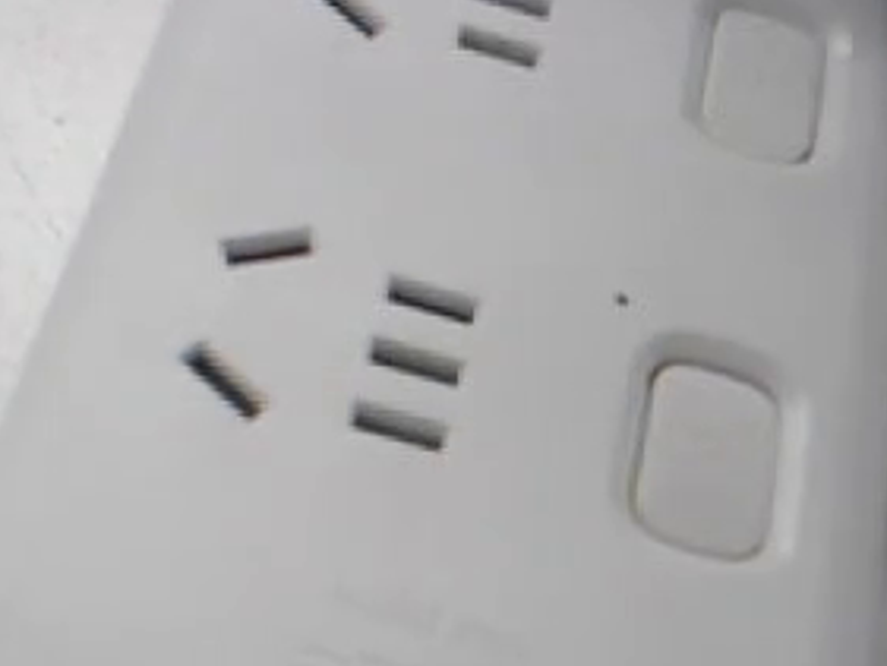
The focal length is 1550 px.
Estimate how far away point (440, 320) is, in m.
0.122
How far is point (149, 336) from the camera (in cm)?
11.8
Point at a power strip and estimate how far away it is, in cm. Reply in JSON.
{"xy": [437, 538], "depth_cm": 11.3}
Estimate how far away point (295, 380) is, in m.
0.118
